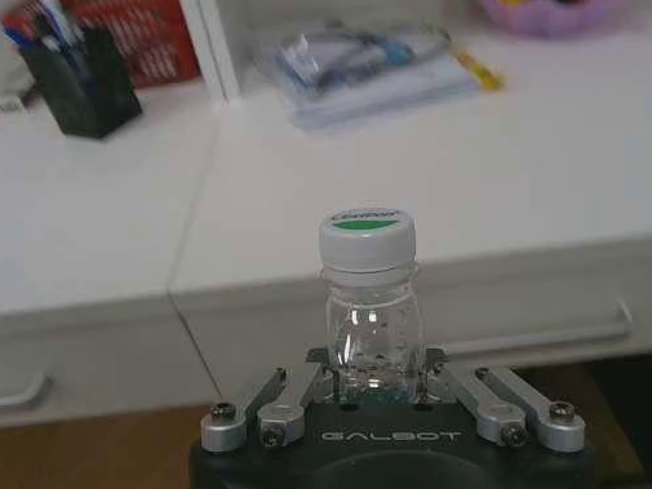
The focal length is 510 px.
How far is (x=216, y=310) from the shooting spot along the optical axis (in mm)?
394

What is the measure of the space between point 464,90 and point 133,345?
1.419ft

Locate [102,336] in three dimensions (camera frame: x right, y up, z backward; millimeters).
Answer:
(-176, -73, -406)

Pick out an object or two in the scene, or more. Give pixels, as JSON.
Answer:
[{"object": "black cup", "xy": [88, 99]}, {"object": "little bottle", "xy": [368, 305]}, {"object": "pens", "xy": [52, 21]}]

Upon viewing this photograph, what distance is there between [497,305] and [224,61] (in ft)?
1.34

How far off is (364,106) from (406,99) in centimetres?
4.9

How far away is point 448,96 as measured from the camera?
570 mm

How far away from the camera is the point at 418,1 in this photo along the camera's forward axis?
0.76 m

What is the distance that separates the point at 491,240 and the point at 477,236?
0.038ft

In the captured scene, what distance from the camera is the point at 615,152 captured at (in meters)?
0.45

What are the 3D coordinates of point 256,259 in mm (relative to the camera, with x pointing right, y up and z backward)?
(-54, -12, -400)

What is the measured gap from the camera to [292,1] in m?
0.77

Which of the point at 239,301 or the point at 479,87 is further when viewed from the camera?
the point at 479,87

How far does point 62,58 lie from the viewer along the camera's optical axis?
1.732ft

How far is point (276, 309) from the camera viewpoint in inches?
15.38

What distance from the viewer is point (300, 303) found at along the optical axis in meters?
0.39
